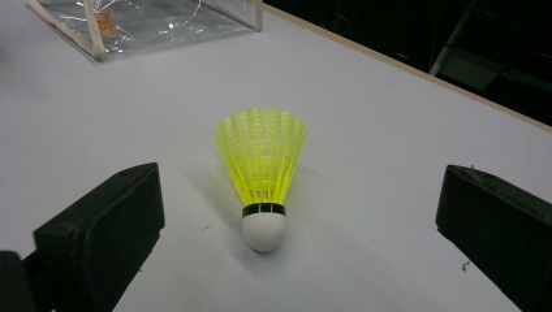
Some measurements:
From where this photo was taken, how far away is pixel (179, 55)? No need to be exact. approximately 14 inches
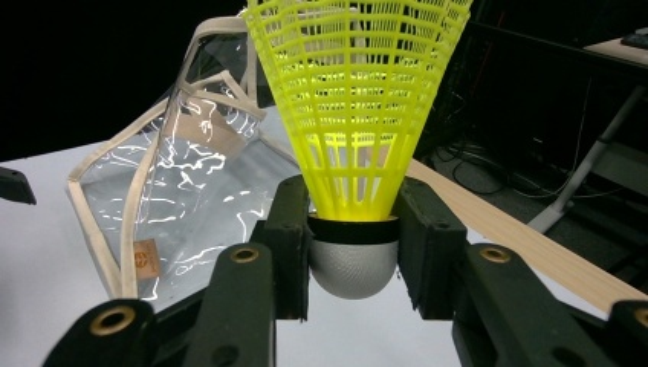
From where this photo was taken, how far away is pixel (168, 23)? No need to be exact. approximately 43 inches
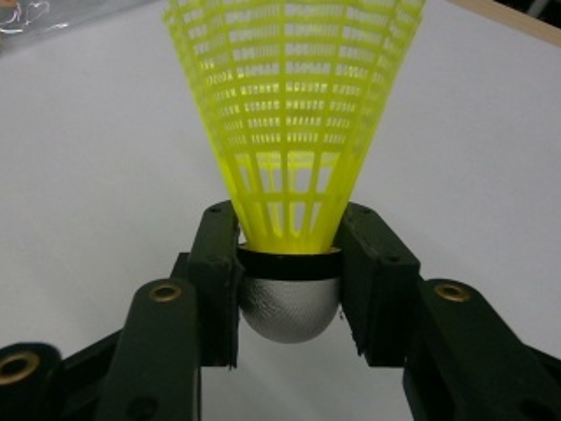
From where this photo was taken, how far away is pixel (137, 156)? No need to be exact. approximately 8 inches
